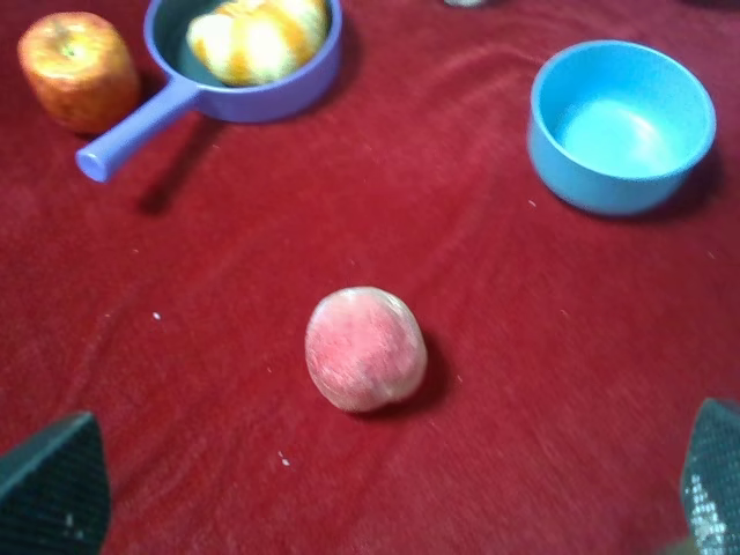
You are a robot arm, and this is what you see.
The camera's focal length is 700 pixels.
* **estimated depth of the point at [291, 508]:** 39 cm.
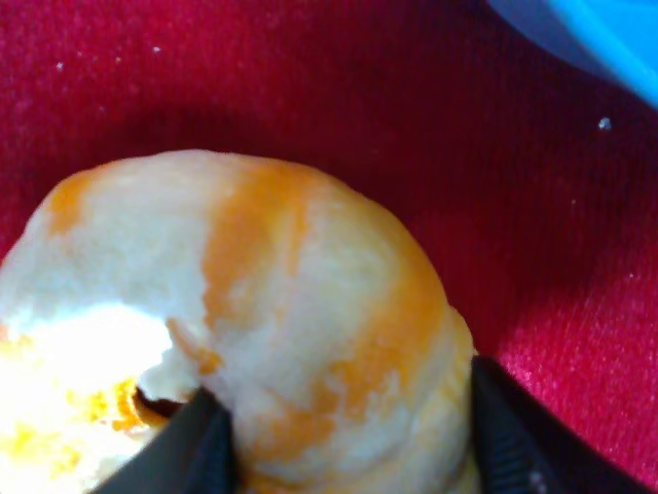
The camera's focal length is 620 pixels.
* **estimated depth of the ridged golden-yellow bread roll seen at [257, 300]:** 9 cm.
